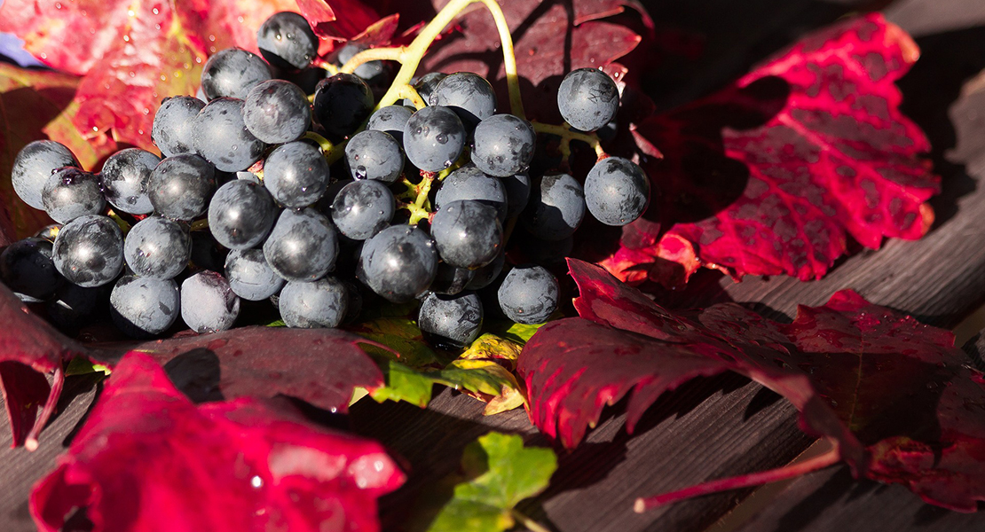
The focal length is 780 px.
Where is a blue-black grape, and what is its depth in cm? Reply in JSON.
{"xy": [397, 262], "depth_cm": 15.2}
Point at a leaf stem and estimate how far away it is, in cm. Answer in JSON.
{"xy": [742, 480], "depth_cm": 13.4}
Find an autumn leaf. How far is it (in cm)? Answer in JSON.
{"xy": [209, 465], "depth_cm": 12.9}
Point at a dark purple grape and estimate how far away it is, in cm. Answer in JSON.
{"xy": [129, 180], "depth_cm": 16.4}
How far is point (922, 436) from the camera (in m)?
0.155
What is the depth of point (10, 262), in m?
0.160
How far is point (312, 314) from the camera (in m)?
0.160
